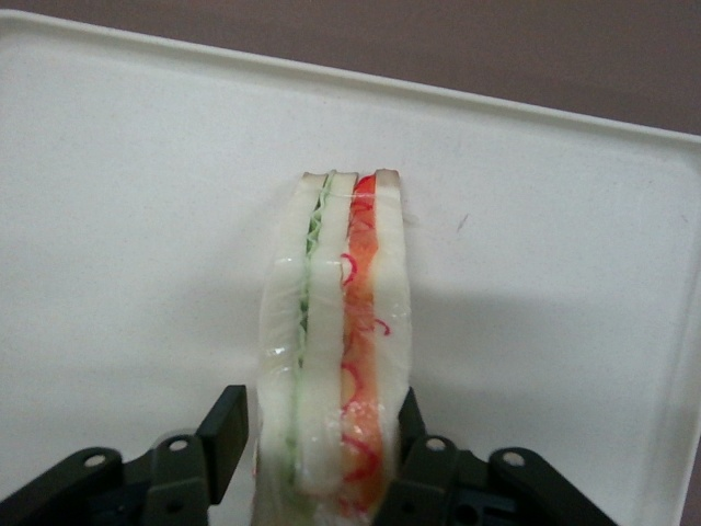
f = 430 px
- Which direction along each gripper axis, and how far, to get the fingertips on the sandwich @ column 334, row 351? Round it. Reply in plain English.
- About 0 inches to the right, 1 inch up and 1 inch back.
